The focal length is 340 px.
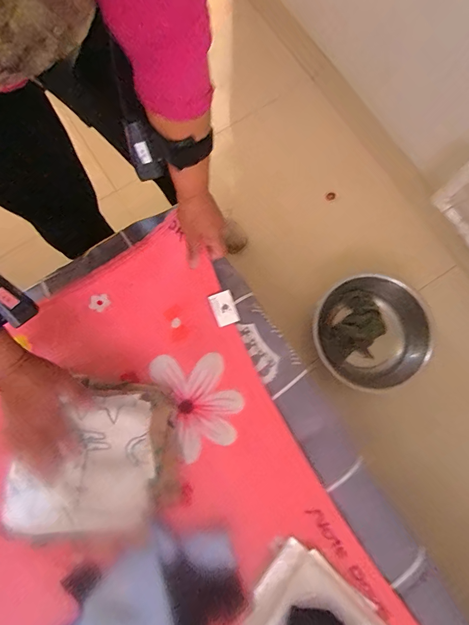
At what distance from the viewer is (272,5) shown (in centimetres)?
114.4

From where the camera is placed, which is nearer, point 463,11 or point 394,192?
point 463,11

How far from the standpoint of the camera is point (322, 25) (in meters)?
1.06

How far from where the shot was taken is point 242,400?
1.674 ft

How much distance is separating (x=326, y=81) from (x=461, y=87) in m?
0.47

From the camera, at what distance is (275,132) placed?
1.26 metres

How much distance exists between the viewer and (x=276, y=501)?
1.661 ft

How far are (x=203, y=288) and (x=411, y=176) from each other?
91.0 centimetres

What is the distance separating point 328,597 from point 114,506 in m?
0.31

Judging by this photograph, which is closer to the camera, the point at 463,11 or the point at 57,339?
the point at 57,339

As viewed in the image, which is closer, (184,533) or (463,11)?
(184,533)

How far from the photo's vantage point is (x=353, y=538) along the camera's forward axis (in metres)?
0.48

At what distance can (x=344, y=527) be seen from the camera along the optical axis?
485 millimetres

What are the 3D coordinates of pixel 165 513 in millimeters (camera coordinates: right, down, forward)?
(-99, 290, 493)

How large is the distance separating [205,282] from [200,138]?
0.652ft

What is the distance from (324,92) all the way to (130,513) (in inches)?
52.50

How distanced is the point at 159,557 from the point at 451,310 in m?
1.09

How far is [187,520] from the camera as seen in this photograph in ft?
1.64

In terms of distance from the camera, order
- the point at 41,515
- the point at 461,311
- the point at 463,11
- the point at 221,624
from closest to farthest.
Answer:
the point at 41,515 < the point at 221,624 < the point at 463,11 < the point at 461,311

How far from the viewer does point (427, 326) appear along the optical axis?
93.9 centimetres

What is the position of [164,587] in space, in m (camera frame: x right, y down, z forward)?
(-0.097, 0.381, 0.472)

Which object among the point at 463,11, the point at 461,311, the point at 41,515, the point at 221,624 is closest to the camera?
the point at 41,515

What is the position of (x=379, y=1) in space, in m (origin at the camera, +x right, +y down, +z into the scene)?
(0.394, -0.848, 0.930)
